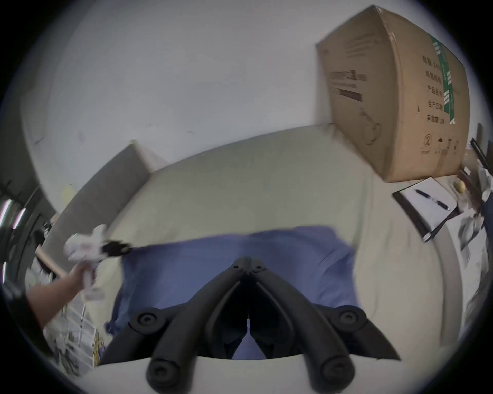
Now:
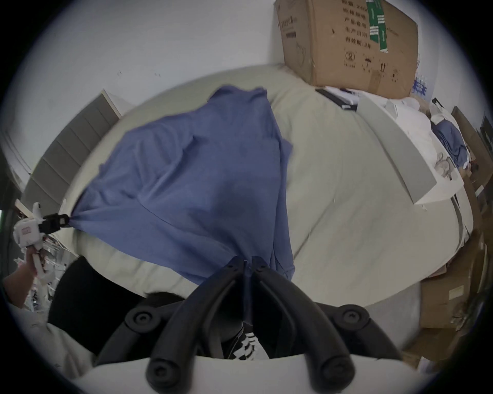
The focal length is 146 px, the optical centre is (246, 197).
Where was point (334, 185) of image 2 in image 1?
out of view
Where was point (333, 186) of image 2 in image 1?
out of view
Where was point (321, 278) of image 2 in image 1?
out of view
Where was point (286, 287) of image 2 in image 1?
on the gripper
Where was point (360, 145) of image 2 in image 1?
out of view
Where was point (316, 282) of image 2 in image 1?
out of view
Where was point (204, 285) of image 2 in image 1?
on the gripper
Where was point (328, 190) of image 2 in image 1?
out of view
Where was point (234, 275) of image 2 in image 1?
on the gripper
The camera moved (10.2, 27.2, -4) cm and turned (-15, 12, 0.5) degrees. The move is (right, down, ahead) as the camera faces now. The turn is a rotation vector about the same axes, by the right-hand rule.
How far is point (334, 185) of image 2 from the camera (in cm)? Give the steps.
Same point in image 1: out of view, so can't triangulate
Depth by eye ~ 18.0 cm
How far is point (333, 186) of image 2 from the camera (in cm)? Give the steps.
Same point in image 1: out of view, so can't triangulate
Depth by eye ~ 18.0 cm
